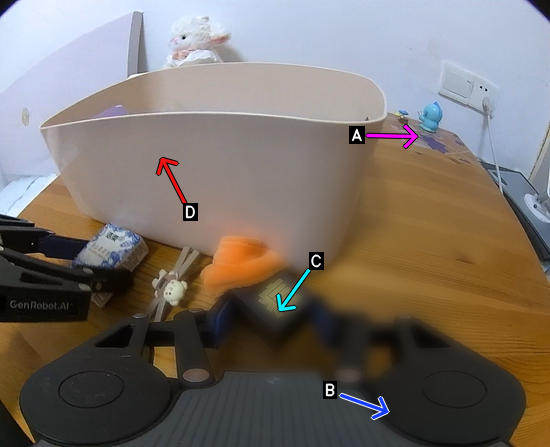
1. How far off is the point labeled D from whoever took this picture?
0.122 m
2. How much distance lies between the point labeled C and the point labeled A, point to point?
0.473 m
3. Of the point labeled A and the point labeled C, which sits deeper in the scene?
the point labeled A
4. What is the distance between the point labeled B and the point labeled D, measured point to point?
0.141 m
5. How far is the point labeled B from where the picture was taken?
0.043 m
